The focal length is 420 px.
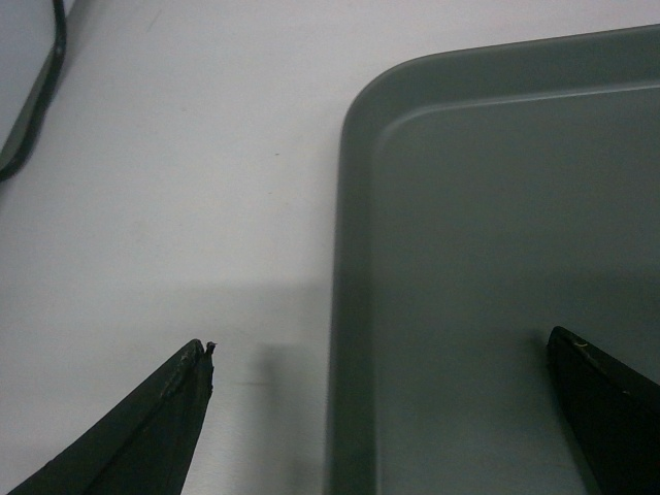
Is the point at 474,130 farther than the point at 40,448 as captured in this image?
Yes

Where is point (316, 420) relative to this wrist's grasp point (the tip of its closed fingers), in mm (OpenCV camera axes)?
(-14, 20, 6)

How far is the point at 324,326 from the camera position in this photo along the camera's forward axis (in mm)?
121

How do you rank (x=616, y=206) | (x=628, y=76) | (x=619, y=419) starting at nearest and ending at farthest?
(x=619, y=419), (x=616, y=206), (x=628, y=76)

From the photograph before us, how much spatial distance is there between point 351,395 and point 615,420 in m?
0.05

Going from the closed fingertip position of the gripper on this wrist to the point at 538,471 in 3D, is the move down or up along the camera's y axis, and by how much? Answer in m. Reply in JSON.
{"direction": "down", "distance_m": 0.026}

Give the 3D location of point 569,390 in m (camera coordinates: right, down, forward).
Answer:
(0.050, 0.029, 0.089)

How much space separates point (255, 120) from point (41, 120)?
0.10 m

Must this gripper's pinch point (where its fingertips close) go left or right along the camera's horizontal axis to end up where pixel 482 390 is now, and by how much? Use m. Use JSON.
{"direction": "right", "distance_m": 0.027}

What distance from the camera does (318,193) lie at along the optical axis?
14.6 centimetres

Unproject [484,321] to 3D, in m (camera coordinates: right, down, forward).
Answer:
(0.038, 0.017, 0.108)

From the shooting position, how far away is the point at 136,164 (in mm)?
171

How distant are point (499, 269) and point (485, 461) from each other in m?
0.05

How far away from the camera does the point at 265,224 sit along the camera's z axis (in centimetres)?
14.3

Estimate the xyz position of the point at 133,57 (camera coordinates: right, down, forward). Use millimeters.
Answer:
(-102, -100, 207)

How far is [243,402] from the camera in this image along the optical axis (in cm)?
11.3

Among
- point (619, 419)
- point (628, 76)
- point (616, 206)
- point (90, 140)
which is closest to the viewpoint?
point (619, 419)

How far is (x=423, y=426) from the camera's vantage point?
100mm

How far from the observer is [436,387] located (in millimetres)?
104

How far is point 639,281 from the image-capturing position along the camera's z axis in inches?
4.26

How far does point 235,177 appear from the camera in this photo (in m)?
0.16

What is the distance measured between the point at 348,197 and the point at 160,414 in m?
0.08

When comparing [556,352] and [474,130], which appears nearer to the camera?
[556,352]

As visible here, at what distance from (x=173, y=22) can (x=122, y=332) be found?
0.17m

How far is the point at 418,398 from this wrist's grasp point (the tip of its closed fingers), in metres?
0.02

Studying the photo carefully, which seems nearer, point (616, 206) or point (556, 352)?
point (556, 352)

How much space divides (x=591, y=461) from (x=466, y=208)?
71mm
